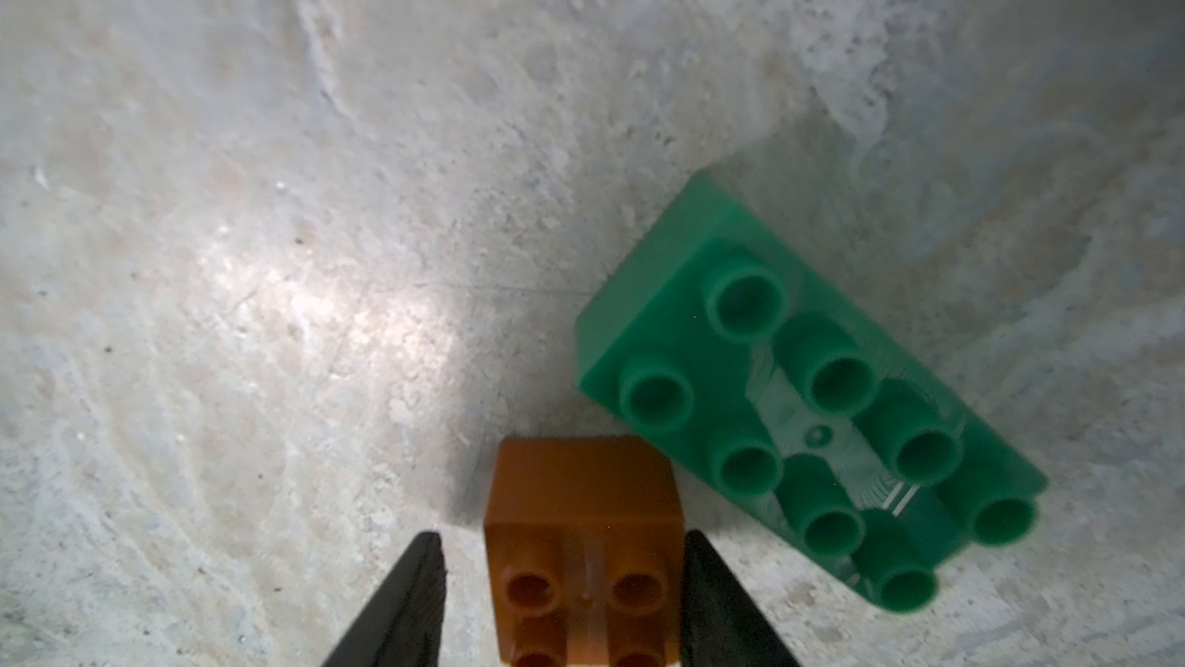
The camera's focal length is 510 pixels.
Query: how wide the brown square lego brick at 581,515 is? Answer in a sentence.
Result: Measured across, the brown square lego brick at 581,515 comes to 3.0 cm.
